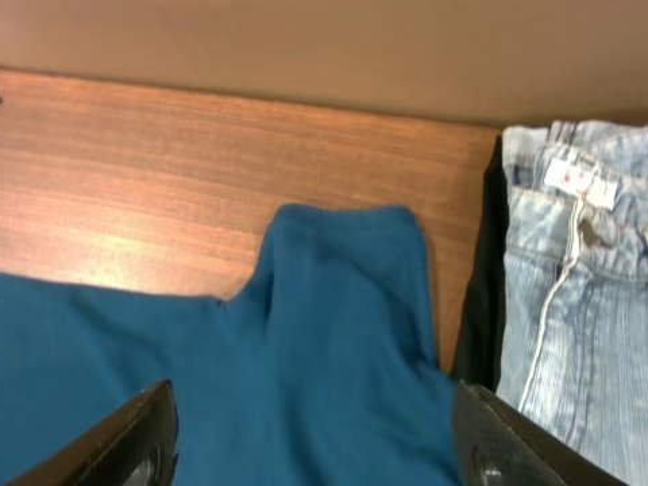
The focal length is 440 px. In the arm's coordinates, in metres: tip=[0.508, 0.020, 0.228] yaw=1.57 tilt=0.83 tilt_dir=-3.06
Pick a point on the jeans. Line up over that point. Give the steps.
Jeans: pixel (632, 344)
Where the gripper would land: (352, 417)
Offset right in the picture ≈ 0.164 m
Offset up in the picture ≈ 0.040 m
Picture right, in the arm's axes = (cos(yaw), sin(yaw)) = (cos(1.57), sin(1.57)) = (0.001, 1.000)
Picture up, in the arm's axes = (-sin(yaw), cos(yaw)) = (-1.000, 0.001)
Move = offset right · picture right + offset up · picture up = 0.164 · (0.001, 1.000) + 0.040 · (-1.000, 0.001) = (-0.040, 0.164) m
Goal = tip + move = (0.508, 0.020) + (-0.040, 0.164) = (0.468, 0.184) m
Length of the move = √((-0.040)² + 0.164²) = 0.169 m
Already lined up (within 0.02 m)? 0.169 ≥ 0.02, so no
